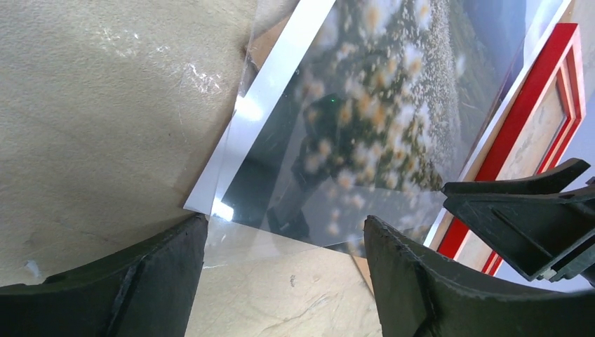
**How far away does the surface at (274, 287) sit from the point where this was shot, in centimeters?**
Roughly 20.8 cm.

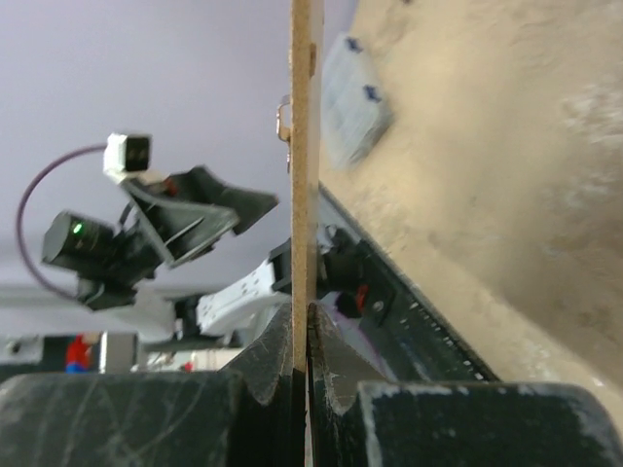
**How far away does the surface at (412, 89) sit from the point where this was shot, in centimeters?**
Roughly 60.0 cm.

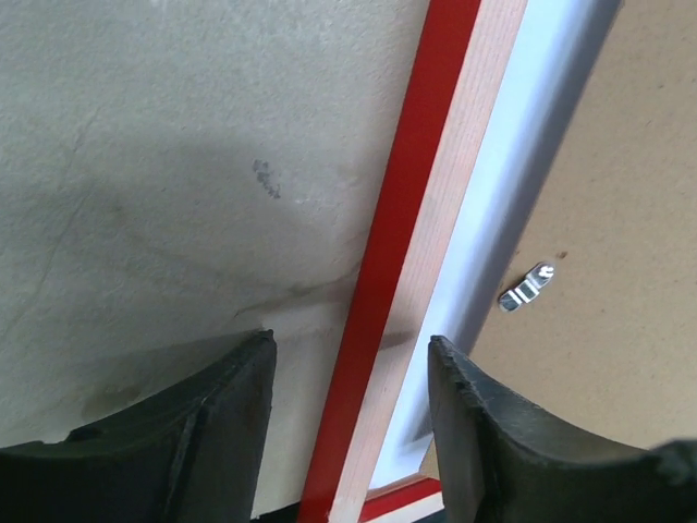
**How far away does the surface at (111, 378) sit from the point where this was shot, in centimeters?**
Roughly 13.1 cm.

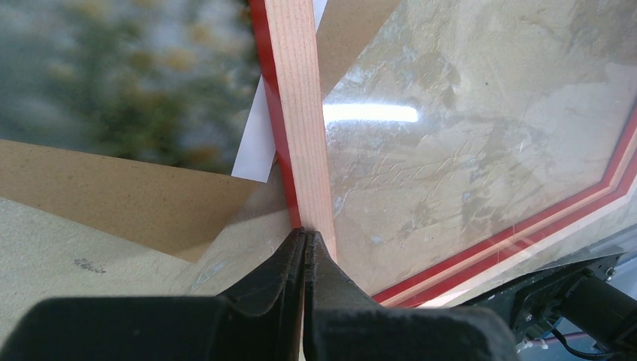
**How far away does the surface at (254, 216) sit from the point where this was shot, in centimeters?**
Roughly 15.7 cm.

